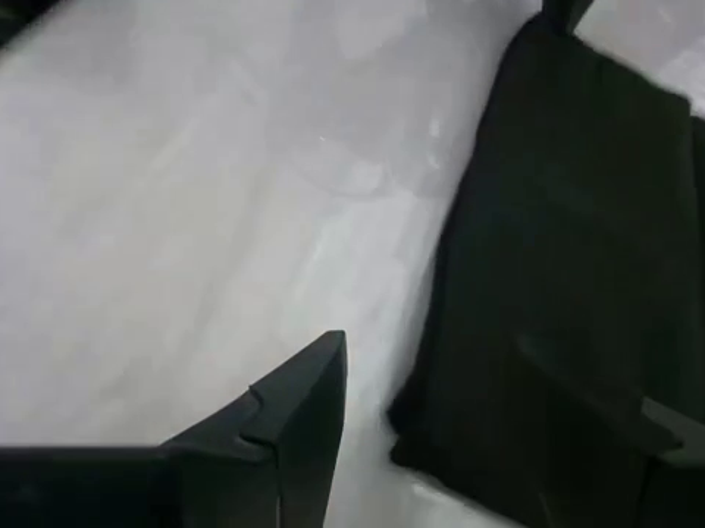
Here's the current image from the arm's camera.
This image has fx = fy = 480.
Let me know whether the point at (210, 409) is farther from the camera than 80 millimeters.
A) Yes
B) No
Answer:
A
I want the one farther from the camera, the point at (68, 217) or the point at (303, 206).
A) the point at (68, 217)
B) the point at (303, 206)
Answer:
B
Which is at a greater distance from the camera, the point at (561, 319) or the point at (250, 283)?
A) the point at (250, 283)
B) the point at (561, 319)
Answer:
B
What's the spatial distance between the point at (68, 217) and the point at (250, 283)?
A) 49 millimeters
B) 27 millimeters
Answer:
A
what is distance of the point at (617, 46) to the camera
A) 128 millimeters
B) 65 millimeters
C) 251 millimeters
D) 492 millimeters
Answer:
C
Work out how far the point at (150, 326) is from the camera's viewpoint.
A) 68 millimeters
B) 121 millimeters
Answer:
B
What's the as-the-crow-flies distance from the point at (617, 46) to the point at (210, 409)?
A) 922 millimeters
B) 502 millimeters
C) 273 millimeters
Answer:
C
